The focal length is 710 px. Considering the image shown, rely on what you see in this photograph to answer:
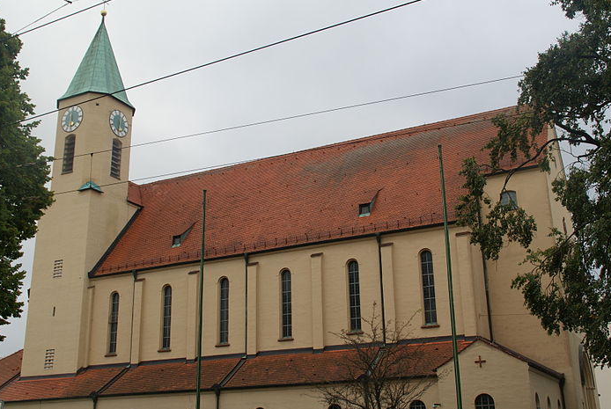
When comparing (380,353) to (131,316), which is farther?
(131,316)

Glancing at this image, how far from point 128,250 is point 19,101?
17.7 meters

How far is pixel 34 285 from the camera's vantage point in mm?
38099

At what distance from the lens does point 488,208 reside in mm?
29718

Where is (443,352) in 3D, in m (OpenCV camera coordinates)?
(5.09, 5.46, 26.41)

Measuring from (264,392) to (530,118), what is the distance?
602 inches

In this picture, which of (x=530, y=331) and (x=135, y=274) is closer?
(x=530, y=331)

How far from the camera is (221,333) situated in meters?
32.6

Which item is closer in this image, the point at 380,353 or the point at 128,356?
the point at 380,353

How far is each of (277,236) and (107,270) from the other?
10017 millimetres

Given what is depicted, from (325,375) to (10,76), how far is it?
50.9ft

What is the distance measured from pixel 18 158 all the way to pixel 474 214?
13074 millimetres

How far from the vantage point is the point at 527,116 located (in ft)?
64.2

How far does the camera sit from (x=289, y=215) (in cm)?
3338

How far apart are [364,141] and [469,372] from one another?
1512 cm

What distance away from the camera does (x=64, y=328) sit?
36311 millimetres

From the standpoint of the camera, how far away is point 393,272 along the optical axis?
2896cm

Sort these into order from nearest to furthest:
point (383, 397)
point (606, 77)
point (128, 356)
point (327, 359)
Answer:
point (606, 77) → point (383, 397) → point (327, 359) → point (128, 356)

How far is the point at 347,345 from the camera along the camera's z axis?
28941mm

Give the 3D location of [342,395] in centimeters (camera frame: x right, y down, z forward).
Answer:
(127, 667, 2495)

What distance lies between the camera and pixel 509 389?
23.3 meters

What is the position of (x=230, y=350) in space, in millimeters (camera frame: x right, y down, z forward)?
(-3368, 6534, 31851)

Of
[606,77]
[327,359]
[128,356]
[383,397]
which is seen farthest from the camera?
[128,356]
